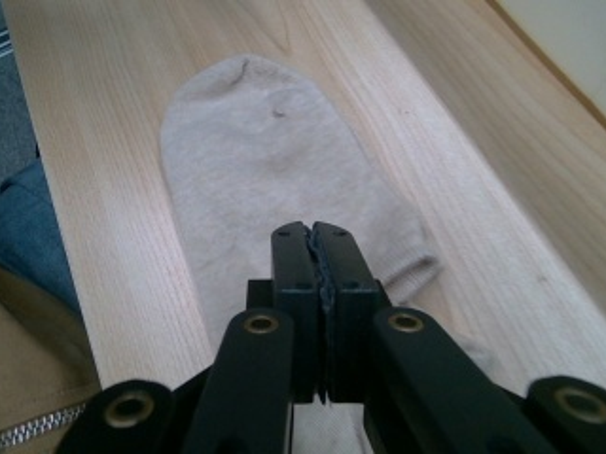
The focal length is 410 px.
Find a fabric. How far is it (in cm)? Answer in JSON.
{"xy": [267, 167], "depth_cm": 17.1}
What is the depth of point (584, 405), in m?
0.052
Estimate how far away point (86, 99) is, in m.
0.198
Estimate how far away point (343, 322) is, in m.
0.067
